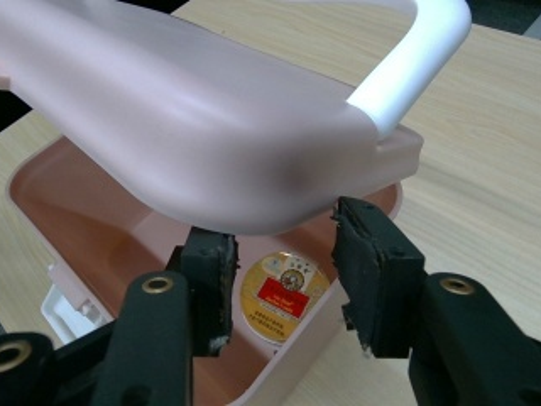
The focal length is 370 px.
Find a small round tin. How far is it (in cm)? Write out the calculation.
Pixel: (286, 291)
Edges: (251, 327), (304, 257)
Size in the image = √((304 - 251)² + (327 - 257)²) = 88 px
Physical size ≈ 6.7 cm
Distance = focal length × physical size / size in the image = 370 × 6.7 / 88 = 28.2 cm
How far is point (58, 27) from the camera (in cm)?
9.8
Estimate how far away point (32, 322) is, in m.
0.324
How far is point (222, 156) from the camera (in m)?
0.076
